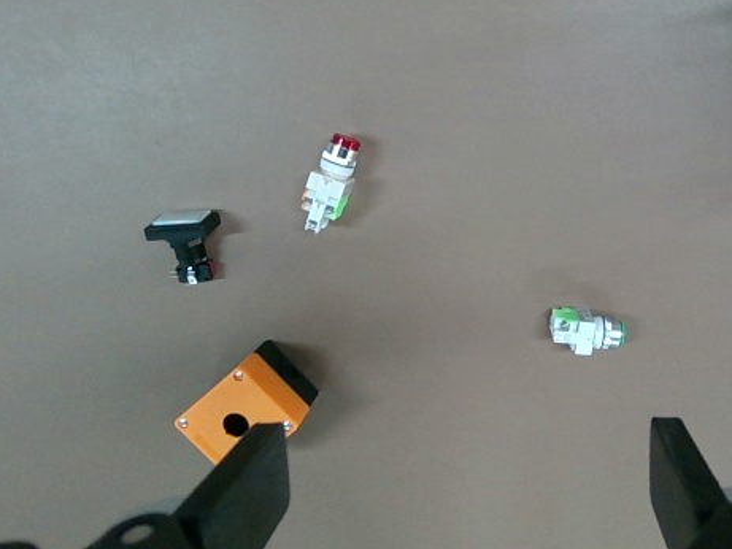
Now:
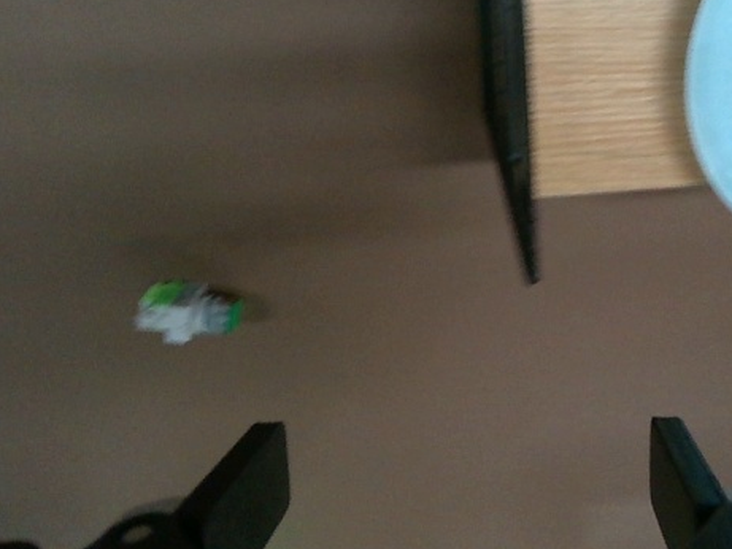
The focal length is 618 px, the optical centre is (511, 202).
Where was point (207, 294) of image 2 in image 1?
[591, 317]
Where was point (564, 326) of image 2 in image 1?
out of view
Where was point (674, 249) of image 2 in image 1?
out of view
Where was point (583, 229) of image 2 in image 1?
out of view
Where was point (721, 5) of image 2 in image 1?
out of view
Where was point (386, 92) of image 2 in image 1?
out of view
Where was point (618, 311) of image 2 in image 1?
out of view
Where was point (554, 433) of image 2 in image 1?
out of view
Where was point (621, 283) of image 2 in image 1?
out of view
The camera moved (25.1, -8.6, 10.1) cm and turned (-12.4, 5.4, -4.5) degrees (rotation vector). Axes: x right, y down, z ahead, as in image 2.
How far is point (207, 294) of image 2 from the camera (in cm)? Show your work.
Same point in image 1: (591, 317)
Lens distortion: small
Corrected for the turn = (591, 317) rotated by (12.4, -5.4, 4.5) degrees = (527, 185)
Parallax in x = 527 - 207 = 320 px
Pixels from centre = 527 - 511 = 16 px
Depth = (focal length * move right - pixels from centre * move ahead) / parallax = (618 * 25.1 - 16 * 10.1) / 320 = (15511.8 - 161.6) / 320 = 15350.2 / 320 = 48.0 cm
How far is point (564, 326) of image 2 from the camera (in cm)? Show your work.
Same point in image 1: out of view, so can't triangulate
Depth by eye ~ 51.7 cm
